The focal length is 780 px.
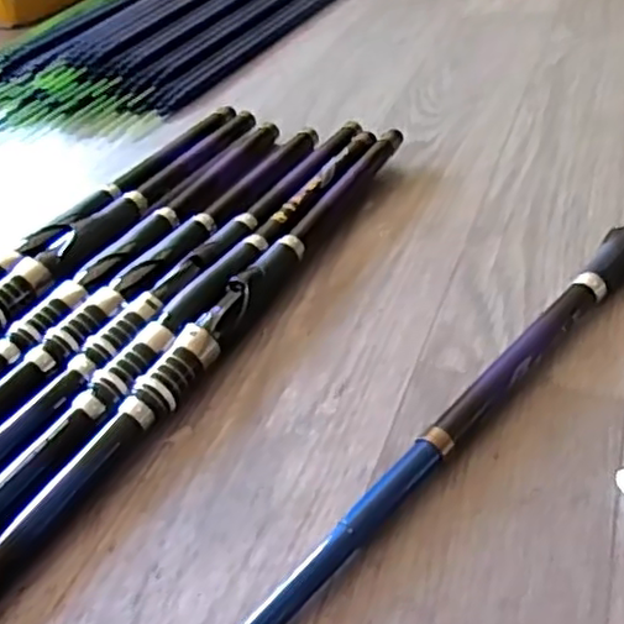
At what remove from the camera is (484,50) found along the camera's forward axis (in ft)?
2.857

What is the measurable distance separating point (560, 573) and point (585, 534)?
2.8 centimetres

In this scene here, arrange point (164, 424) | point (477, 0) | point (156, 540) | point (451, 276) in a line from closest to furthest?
point (156, 540)
point (164, 424)
point (451, 276)
point (477, 0)

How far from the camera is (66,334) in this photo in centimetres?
52.0

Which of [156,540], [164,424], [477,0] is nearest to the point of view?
[156,540]

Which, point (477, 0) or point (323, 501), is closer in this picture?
point (323, 501)

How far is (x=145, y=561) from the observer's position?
401mm

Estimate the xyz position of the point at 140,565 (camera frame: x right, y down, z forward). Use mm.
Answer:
(-87, 128, 400)

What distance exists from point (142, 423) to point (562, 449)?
0.239 m

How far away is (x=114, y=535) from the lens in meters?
0.418

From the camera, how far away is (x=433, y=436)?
417mm

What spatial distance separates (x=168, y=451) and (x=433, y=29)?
692 millimetres

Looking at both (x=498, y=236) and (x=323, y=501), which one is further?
(x=498, y=236)

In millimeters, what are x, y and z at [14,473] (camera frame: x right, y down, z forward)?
(-166, 90, 440)

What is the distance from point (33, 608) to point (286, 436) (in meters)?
0.157

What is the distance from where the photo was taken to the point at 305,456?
441 millimetres

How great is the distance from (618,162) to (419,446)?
372mm

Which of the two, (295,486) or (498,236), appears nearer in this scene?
(295,486)

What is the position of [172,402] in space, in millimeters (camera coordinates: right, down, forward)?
(-84, 54, 470)

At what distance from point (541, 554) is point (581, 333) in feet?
0.536

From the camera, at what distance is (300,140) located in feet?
2.390

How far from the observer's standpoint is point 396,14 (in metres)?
1.012

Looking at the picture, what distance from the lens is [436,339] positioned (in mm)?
502
